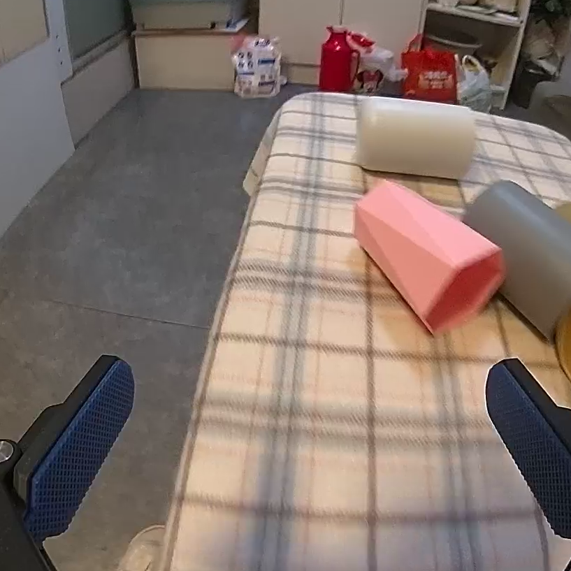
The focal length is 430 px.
Q1. If the pink hexagonal cup at (438, 263) were moved to the other side of the grey cup at (551, 260), which way would it travel in the picture, right or left?
[1] right
[2] left
A1. [1] right

Q2. Would a block dropped immediately to the image-left of the pink hexagonal cup at (438, 263) crowd the space between the pink hexagonal cup at (438, 263) and the grey cup at (551, 260)?
[1] yes
[2] no
A2. [2] no

